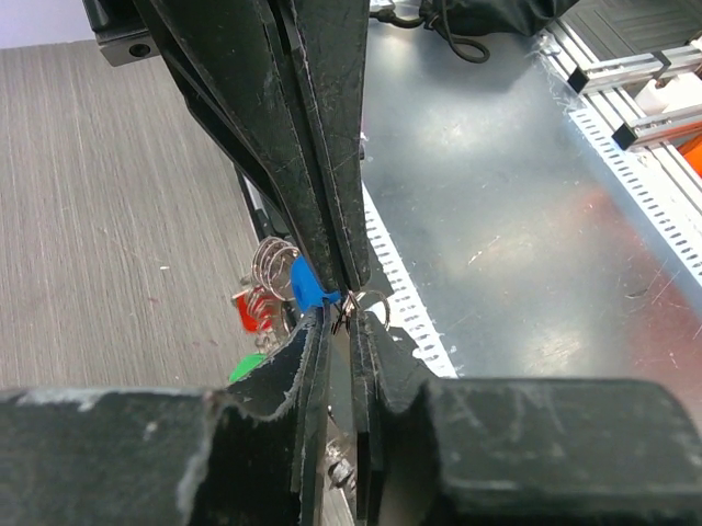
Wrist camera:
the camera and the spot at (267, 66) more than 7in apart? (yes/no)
No.
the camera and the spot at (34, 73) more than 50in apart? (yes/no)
No.
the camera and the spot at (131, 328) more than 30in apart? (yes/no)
No.
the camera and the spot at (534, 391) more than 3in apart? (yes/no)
No.
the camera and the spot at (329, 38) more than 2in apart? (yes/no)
Yes.
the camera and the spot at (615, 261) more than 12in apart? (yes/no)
Yes.
